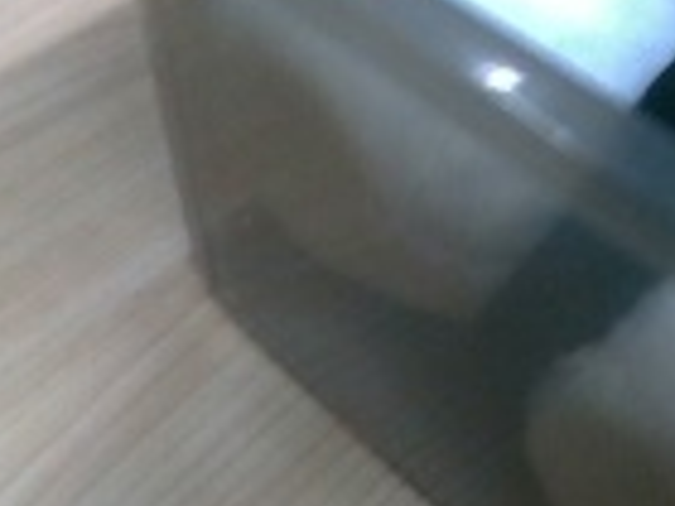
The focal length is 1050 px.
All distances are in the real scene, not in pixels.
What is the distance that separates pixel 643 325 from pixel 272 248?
0.295 ft

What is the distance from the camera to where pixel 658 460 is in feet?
0.515

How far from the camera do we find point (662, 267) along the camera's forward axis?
0.379 feet

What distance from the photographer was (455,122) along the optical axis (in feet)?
0.422

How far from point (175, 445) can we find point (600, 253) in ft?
0.410

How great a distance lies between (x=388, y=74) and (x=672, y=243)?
0.135 feet

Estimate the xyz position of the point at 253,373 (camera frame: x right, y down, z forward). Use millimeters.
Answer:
(-20, 29, 247)

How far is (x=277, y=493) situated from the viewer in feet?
0.746

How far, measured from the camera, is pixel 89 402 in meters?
0.239

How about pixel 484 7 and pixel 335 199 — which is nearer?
pixel 484 7

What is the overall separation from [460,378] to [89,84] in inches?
6.71

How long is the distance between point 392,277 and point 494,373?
0.024m

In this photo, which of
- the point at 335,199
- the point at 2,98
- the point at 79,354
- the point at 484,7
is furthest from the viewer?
the point at 2,98

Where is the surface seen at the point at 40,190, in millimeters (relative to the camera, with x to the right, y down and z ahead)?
(-80, -17, 281)

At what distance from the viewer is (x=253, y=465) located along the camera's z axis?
23.2 centimetres

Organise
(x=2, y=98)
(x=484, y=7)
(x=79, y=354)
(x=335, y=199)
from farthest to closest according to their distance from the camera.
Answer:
(x=2, y=98)
(x=79, y=354)
(x=335, y=199)
(x=484, y=7)

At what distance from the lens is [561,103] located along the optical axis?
121 mm

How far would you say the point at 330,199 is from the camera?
18.4 cm

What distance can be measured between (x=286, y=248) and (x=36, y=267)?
0.087 m

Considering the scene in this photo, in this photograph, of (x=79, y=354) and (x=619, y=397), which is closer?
(x=619, y=397)

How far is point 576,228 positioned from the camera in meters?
0.140

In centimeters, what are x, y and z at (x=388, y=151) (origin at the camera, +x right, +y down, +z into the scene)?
(0.7, -1.5, 16.2)
